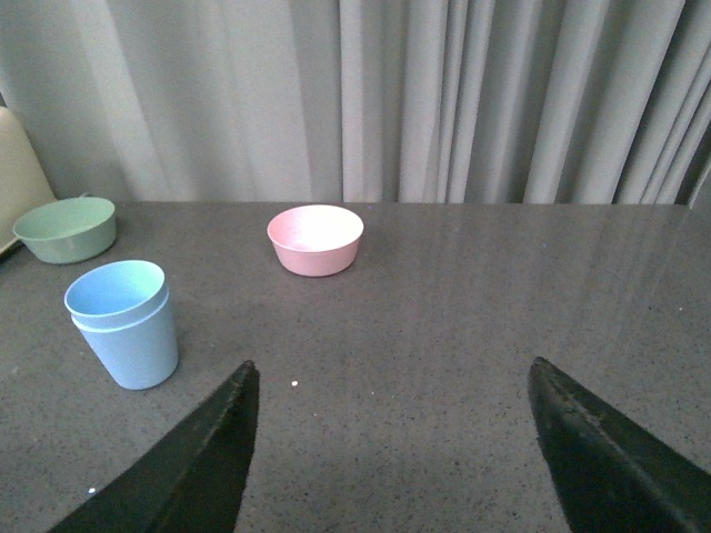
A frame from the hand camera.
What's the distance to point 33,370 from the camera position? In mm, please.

Roughly 414 millimeters from the viewpoint.

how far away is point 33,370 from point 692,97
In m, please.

I'd say 0.858 meters.

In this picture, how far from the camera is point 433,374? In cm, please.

Depth: 41.0 centimeters.

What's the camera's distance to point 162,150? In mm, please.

The depth is 683 millimeters.

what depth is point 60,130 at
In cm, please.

It's 68.9 centimeters away.

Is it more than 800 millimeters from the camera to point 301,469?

Nope

